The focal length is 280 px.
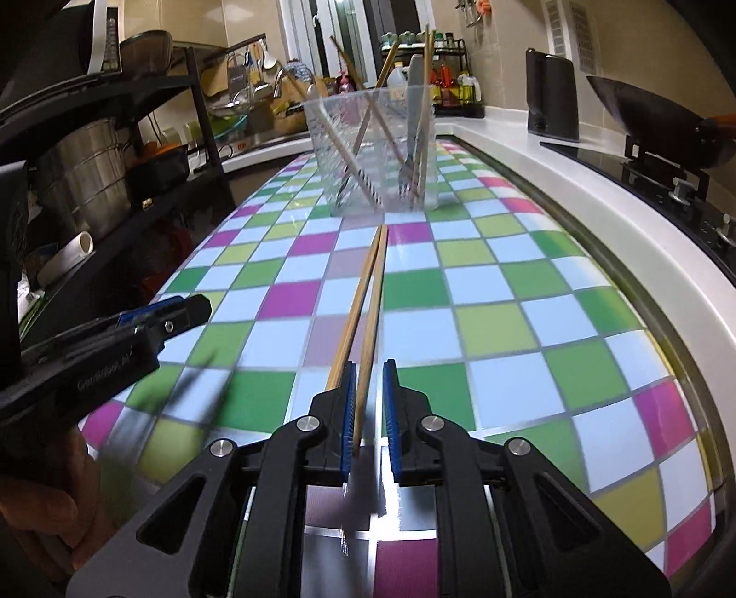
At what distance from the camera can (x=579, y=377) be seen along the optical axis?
12.7 cm

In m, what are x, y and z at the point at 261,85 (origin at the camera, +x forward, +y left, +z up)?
(1.071, 0.553, 1.124)

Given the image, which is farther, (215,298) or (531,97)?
(531,97)

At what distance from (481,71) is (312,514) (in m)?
1.366

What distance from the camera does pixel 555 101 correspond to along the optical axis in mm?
453

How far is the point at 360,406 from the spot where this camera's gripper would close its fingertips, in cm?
2.6

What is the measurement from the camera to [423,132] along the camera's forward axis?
271 mm

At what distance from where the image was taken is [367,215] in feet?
1.125

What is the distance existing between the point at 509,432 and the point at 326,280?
18.5 cm

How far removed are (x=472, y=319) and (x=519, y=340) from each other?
3.6cm

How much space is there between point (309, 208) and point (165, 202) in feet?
1.764

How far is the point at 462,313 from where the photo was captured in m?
0.188

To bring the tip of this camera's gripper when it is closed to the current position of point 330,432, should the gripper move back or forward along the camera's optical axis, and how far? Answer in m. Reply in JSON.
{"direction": "back", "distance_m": 0.051}

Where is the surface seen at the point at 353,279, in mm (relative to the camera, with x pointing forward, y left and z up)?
(239, 12, 19)

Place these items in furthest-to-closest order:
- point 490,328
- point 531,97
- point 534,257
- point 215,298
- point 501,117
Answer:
point 501,117 > point 531,97 > point 215,298 > point 534,257 > point 490,328

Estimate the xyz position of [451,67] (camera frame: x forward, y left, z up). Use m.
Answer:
(0.953, -0.401, 1.111)

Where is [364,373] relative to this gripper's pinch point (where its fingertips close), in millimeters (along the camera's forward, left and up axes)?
(30, 3, -5)

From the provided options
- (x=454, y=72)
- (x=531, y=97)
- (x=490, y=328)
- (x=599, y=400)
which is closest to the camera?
(x=599, y=400)

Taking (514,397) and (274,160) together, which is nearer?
(514,397)

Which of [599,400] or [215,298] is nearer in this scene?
[599,400]

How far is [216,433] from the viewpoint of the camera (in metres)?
0.139

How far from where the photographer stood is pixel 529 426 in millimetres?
117

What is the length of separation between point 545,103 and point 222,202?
1.106 metres

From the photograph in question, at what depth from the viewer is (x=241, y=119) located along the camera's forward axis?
1.072m

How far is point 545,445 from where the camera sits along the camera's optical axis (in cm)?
10.6

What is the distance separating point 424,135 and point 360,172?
0.295 feet

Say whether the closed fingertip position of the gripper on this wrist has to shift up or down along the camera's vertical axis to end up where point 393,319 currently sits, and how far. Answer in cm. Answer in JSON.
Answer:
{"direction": "up", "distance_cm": 2.4}
